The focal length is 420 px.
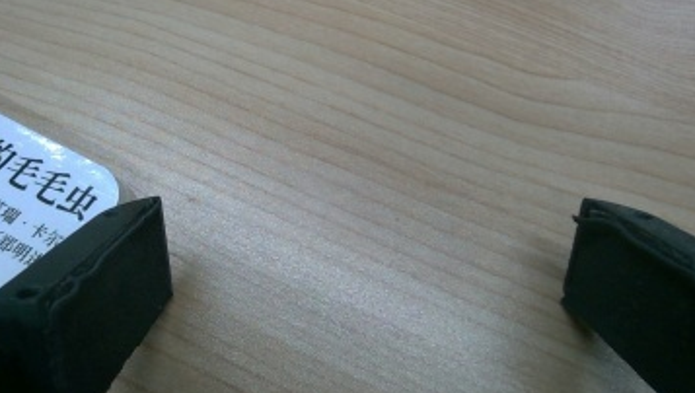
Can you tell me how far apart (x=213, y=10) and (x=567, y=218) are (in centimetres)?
12.1

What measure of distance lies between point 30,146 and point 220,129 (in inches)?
1.78

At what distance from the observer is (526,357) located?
0.299 ft

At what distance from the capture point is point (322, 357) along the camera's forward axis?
90 mm

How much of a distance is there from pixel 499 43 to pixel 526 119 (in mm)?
28

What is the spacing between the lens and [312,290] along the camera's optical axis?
96 millimetres

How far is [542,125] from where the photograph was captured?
0.117 m

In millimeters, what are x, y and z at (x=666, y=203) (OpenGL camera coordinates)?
(79, -2, -108)

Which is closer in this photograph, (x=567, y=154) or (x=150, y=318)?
(x=150, y=318)

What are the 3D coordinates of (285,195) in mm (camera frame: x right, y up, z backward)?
(-16, 0, -106)

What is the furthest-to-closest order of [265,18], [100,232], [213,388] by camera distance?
[265,18] > [213,388] > [100,232]

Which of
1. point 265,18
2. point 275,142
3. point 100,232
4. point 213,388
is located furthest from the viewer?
point 265,18

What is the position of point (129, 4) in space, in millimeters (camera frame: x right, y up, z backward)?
(-72, 63, -134)

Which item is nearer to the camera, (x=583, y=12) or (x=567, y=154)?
(x=567, y=154)

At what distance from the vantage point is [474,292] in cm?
9.7

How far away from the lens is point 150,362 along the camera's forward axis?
0.288ft

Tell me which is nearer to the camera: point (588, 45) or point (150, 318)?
point (150, 318)

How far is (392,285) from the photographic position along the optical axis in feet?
0.318

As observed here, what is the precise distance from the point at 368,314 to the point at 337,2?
9.9cm

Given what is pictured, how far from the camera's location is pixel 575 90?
123 millimetres

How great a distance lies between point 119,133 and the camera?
0.112 m

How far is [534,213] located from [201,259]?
0.081 metres
